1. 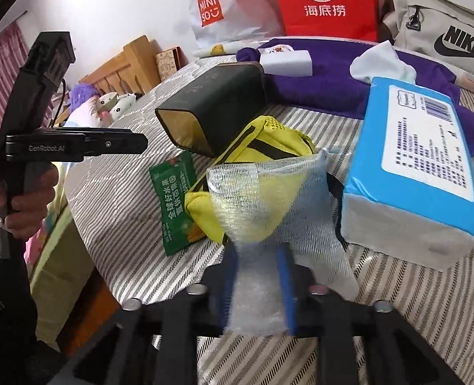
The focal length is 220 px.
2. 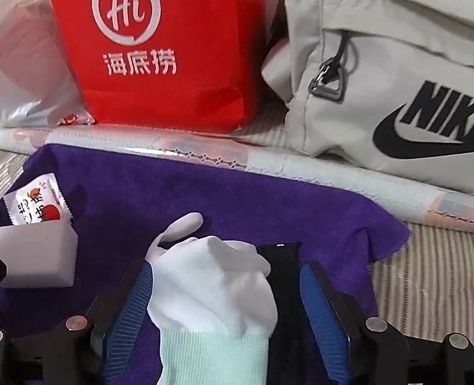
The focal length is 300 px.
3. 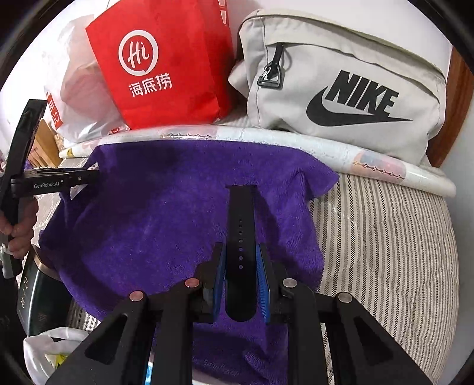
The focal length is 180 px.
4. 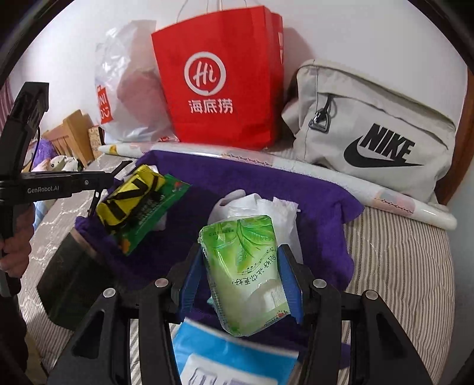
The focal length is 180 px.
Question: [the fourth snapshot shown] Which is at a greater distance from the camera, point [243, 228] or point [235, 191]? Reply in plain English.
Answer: Measured from the camera, the farther of point [243, 228] and point [235, 191] is point [235, 191].

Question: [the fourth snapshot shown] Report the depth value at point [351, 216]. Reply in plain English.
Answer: Looking through the camera, point [351, 216] is about 0.198 meters away.

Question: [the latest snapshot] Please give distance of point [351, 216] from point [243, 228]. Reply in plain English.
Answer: The direct distance between point [351, 216] and point [243, 228] works out to 0.155 meters.

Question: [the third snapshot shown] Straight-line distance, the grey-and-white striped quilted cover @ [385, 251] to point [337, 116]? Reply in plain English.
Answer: As the crow flies, the grey-and-white striped quilted cover @ [385, 251] to point [337, 116] is 0.161 meters.

